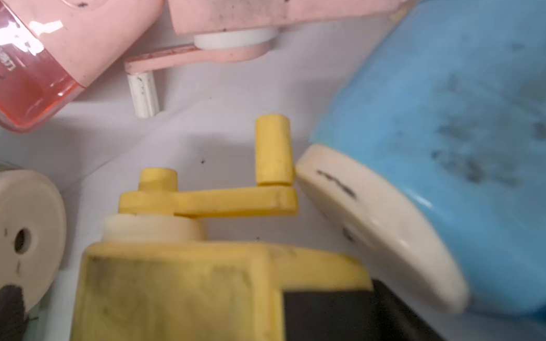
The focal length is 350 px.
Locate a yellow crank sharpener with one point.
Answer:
[170, 327]

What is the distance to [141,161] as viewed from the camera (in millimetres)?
146

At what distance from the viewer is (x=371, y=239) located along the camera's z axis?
96 mm

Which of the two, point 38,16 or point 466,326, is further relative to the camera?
point 466,326

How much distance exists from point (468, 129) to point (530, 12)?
29 mm

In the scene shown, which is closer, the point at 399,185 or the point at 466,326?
the point at 399,185

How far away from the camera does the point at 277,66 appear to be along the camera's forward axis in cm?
15.0

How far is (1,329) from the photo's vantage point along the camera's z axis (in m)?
0.076

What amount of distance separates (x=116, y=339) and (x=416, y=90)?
82mm

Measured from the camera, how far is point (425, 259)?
0.086 meters

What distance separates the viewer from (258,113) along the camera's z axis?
0.480ft

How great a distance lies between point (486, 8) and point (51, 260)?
0.508 ft

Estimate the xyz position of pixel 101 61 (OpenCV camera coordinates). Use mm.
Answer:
(-60, -36, 111)

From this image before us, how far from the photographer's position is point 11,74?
9.8cm

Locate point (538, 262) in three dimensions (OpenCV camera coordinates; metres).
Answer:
(0.043, 0.013, 0.076)

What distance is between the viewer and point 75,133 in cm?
15.3

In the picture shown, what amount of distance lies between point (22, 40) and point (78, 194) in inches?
2.85

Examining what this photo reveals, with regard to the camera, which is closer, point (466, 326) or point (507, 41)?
point (507, 41)
